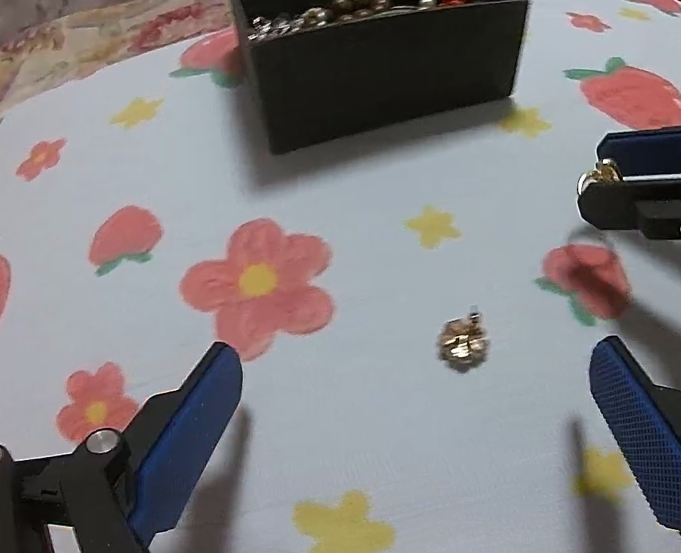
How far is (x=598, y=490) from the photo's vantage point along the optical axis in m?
0.108

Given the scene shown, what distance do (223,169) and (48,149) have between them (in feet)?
0.422

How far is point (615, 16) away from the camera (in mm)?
276

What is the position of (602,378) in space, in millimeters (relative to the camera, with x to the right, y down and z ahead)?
(64, 27, 99)

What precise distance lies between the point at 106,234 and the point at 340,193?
10.5 cm

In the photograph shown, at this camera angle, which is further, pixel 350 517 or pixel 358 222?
pixel 358 222

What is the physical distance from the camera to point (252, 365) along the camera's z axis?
5.67 inches

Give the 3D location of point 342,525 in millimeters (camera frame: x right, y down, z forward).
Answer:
(-2, 69, 114)

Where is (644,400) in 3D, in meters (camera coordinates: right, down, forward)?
(0.060, 0.028, 0.077)

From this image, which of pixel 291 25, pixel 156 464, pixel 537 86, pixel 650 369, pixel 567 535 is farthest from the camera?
pixel 291 25

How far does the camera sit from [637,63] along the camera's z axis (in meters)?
0.231

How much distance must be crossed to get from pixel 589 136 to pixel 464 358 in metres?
0.135

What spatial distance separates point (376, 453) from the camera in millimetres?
124

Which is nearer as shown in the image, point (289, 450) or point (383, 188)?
point (289, 450)

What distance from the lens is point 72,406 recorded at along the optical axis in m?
0.138

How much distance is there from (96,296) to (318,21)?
0.599 ft

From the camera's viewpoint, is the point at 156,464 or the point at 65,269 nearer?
the point at 156,464

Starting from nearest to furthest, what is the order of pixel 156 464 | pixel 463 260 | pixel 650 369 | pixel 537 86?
pixel 156 464 < pixel 650 369 < pixel 463 260 < pixel 537 86

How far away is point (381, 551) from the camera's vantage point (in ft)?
0.355

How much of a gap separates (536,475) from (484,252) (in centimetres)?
8.1

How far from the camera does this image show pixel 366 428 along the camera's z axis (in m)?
0.129

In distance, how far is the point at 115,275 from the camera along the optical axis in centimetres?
16.9

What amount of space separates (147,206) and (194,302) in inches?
2.32
